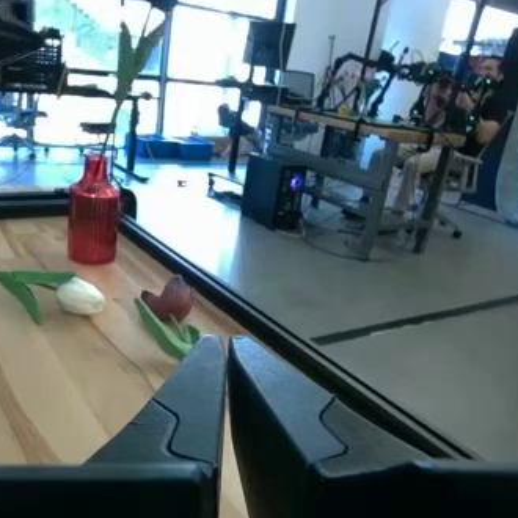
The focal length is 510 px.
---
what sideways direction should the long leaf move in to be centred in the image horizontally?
right
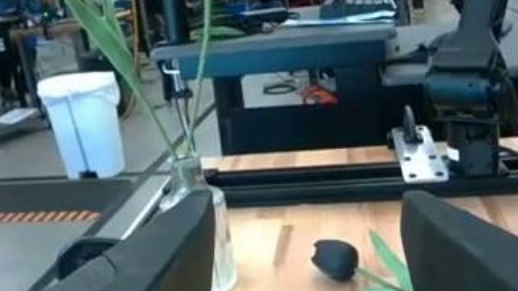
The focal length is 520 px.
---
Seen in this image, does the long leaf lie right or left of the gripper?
right
